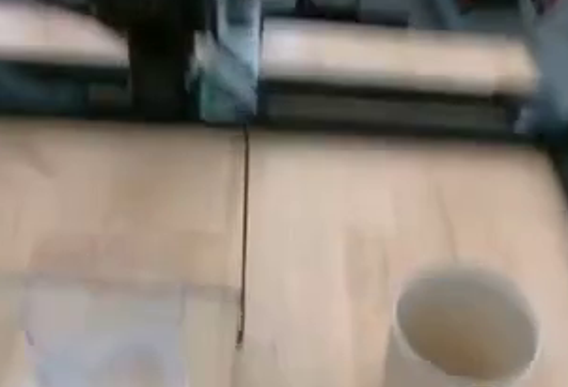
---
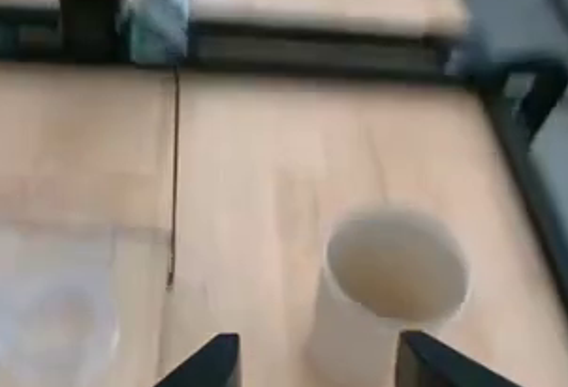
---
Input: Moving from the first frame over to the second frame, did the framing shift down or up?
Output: Down
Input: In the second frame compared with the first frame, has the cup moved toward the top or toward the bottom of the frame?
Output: Toward the top
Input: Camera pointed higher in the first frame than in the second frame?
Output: Yes
